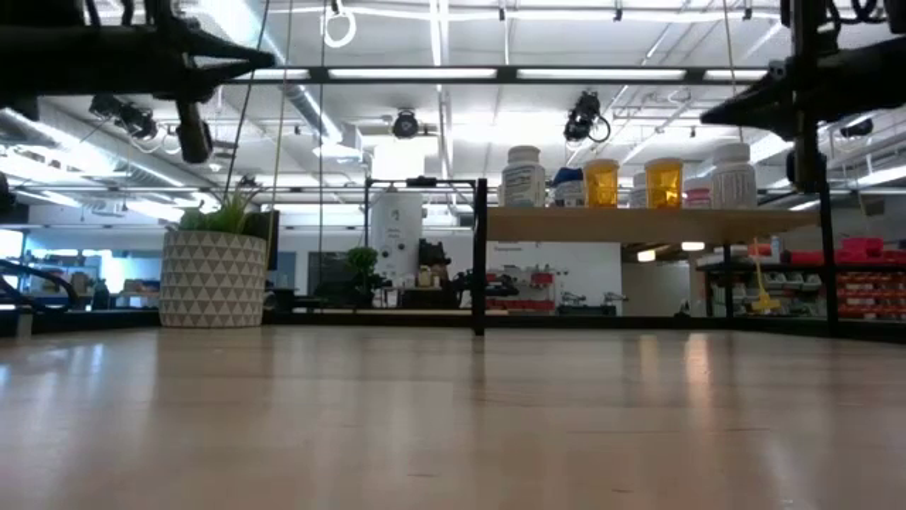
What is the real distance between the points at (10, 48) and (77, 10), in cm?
6.9
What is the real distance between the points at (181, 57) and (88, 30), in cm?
6.8
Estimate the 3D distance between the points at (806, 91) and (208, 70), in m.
0.544
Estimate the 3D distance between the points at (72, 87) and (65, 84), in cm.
0.5
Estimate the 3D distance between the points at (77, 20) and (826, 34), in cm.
69.9
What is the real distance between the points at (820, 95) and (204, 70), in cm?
56.0
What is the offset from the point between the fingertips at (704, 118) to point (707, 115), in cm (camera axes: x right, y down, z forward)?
-0.1, -0.1, -0.8
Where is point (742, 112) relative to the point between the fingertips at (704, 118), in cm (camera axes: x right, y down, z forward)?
2.9, -0.1, -1.4
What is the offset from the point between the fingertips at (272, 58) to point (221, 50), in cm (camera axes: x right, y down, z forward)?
-3.3, 0.7, -3.3
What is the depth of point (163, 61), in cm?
41.9
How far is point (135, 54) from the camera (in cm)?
39.3
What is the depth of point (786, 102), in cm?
49.0
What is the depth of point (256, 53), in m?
0.434
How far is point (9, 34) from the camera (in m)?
0.371
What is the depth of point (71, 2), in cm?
39.9
